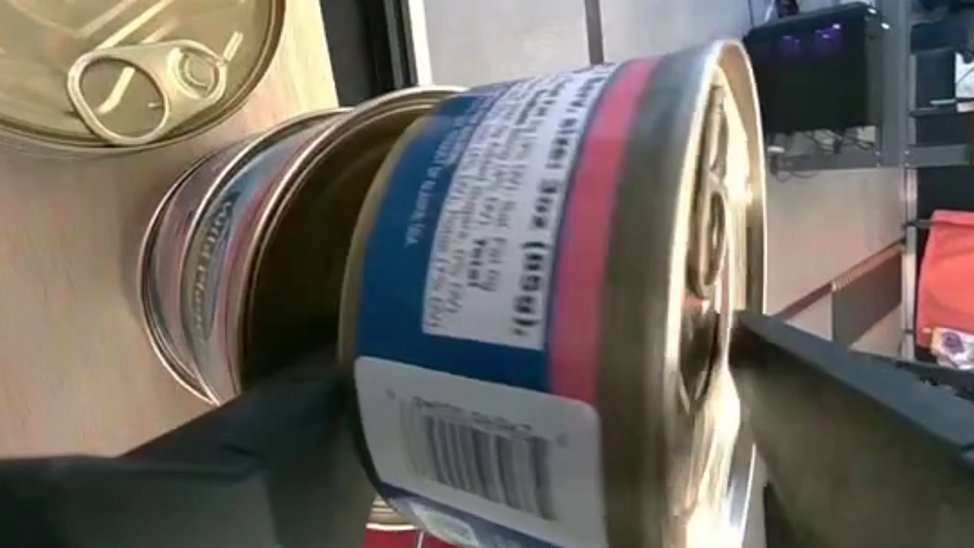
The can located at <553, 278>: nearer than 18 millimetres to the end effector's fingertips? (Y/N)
N.
